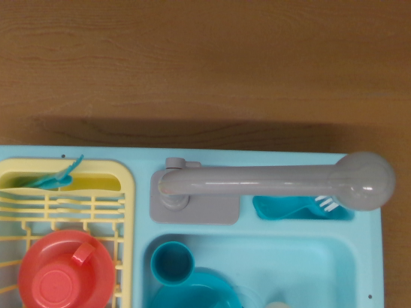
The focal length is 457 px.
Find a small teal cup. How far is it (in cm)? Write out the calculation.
Pixel: (173, 263)
Edge pixels: (172, 241), (172, 284)
Span in the image = 284 - 241 = 43 px
True span ≈ 4.1 cm
Depth = focal length · true span / span in the image = 457 · 4.1 / 43 = 43.6 cm
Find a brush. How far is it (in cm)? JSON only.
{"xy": [325, 203], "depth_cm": 44.9}
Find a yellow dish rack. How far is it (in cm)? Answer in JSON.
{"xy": [4, 226], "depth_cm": 45.8}
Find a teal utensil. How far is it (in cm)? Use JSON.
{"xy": [59, 180], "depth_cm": 41.5}
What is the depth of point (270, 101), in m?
0.55
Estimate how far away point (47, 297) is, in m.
0.44
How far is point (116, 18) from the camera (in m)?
0.57
